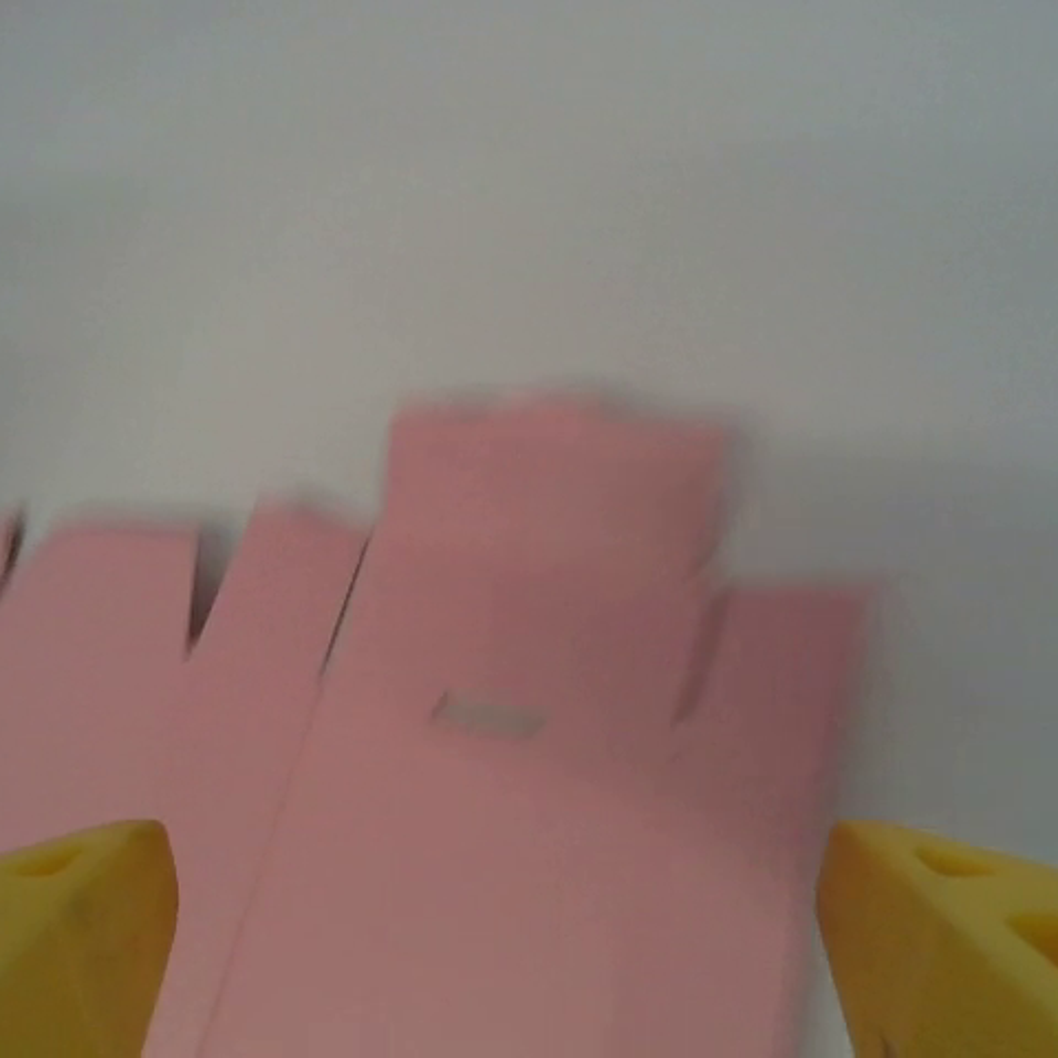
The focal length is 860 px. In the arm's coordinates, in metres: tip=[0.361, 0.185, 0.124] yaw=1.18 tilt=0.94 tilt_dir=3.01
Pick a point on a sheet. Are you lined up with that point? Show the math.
Sheet: pixel (516, 752)
Where the gripper would land if it went straight down: (681, 892)
Gap right in the picture ≈ -0.039 m
Gap up in the picture ≈ 0.034 m
Picture right, in the arm's axes = (cos(yaw), sin(yaw)) = (cos(1.18), sin(1.18)) = (0.381, 0.925)
Picture up, in the arm's axes = (-sin(yaw), cos(yaw)) = (-0.925, 0.381)
Move = gap right * picture right + gap up * picture up = -0.039 * (0.381, 0.925) + 0.034 * (-0.925, 0.381) = (-0.046, -0.023) m
Target = tip + move = (0.361, 0.185) + (-0.046, -0.023) = (0.315, 0.162) m
Length of the move = sqrt((-0.046)^2 + (-0.023)^2) = 0.051 m
Lined up (within 0.02 m)? 0.051 >= 0.02, so no
